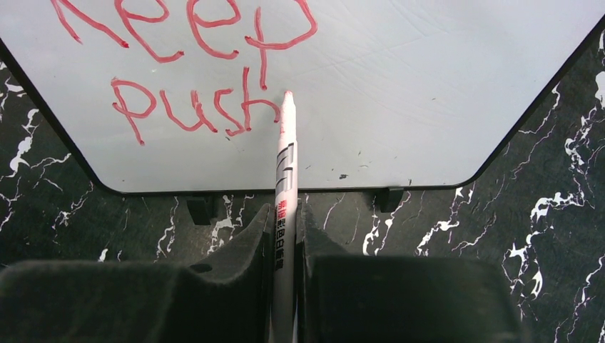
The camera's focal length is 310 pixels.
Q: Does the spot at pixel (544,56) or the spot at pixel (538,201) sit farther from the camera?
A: The spot at pixel (538,201).
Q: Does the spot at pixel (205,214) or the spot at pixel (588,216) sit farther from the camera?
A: The spot at pixel (588,216).
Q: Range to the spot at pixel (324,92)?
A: Roughly 7.0 inches.
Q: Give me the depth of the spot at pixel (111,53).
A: Roughly 5.8 inches.
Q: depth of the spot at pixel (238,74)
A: Roughly 6.4 inches.
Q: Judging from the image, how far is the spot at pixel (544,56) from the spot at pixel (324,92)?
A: Roughly 4.8 inches.
